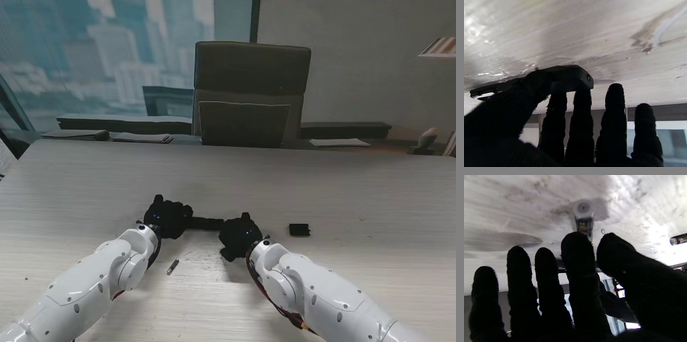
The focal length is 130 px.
**Question:** Of point [482, 193] and point [487, 253], is the latter farther from the camera? Yes or no?
**Answer:** Yes.

**Question:** Could you estimate how far point [613, 207] is from the camera?
**Answer:** Around 0.076 meters.

**Question:** Is the separation between point [676, 189] and the camera under 0.2 meters? Yes or no?
**Answer:** Yes.

**Question:** Judging by depth only, is point [536, 223] nearer to the viewer than point [541, 245]? Yes or no?
**Answer:** Yes.

**Question:** What's the depth of point [475, 229] in this frame?
**Answer:** Around 0.066 meters.

